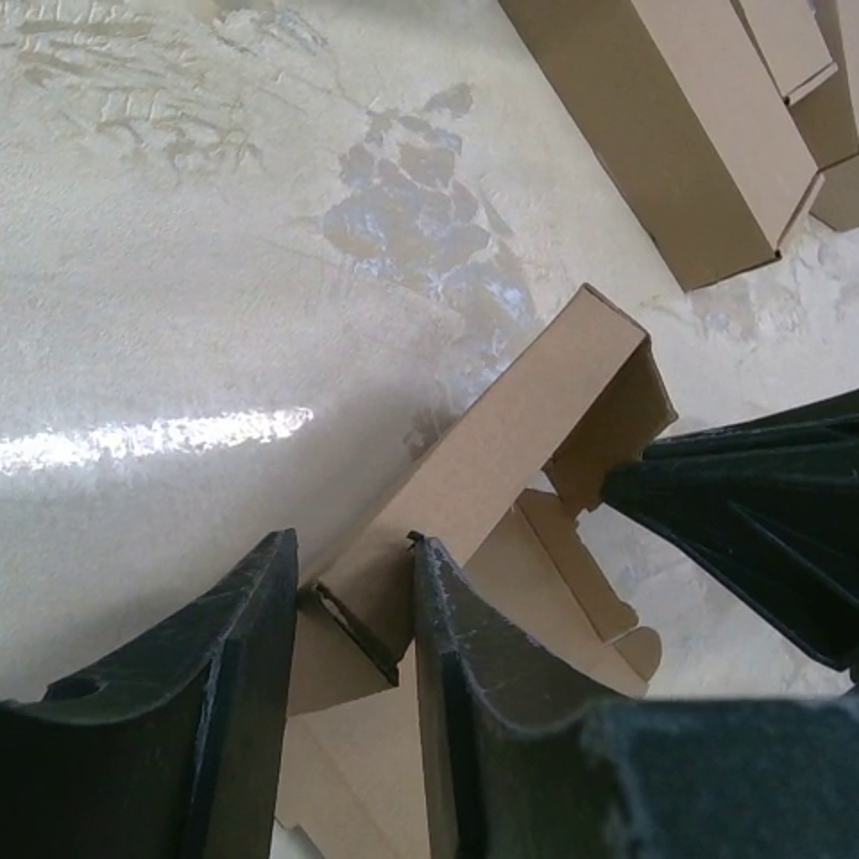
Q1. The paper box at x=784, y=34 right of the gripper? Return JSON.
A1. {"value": true}

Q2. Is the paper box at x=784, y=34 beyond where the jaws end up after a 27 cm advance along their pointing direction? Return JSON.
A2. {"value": true}

